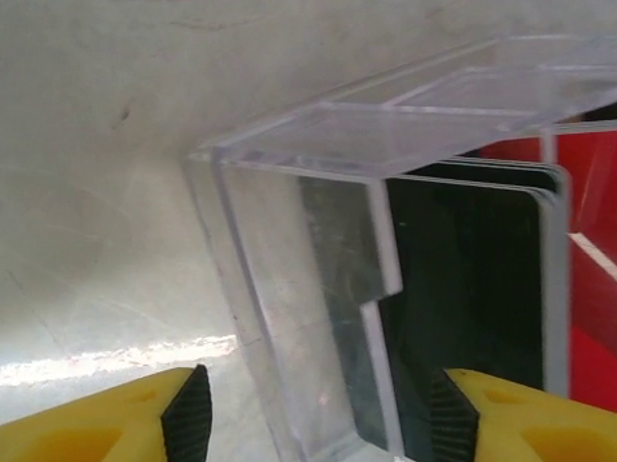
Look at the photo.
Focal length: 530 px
Could you estimate how far the spot at pixel (182,302) is from the camera? I need it in centimeters.
12.3cm

Along the viewing direction, how far away is the spot at pixel (529,42)? I need it in centimeters.
14.5cm

Find the distance between the spot at pixel (82,270) and the camera. I need it in centimeters.
11.0cm

Estimate the real-world distance between the spot at pixel (82,270) and the spot at pixel (394,64). I need it in centimeters.
8.8cm

